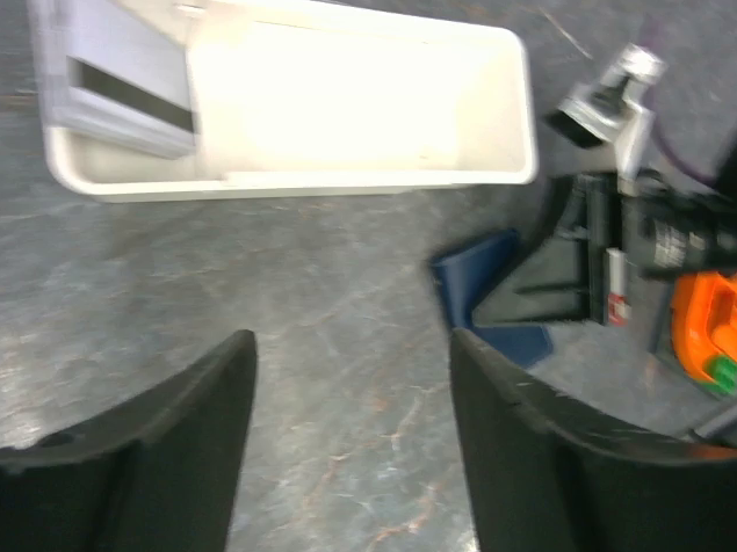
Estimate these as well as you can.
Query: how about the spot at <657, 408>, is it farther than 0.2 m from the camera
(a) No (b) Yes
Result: b
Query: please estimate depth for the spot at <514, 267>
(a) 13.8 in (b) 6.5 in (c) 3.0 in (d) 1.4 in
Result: a
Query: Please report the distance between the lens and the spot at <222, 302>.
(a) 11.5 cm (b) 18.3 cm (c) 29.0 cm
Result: c
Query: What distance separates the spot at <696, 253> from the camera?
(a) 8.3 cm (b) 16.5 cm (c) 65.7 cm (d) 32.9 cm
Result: d
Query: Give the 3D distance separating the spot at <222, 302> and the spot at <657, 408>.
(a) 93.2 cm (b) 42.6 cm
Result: b
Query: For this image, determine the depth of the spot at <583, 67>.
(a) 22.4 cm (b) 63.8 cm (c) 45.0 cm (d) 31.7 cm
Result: c
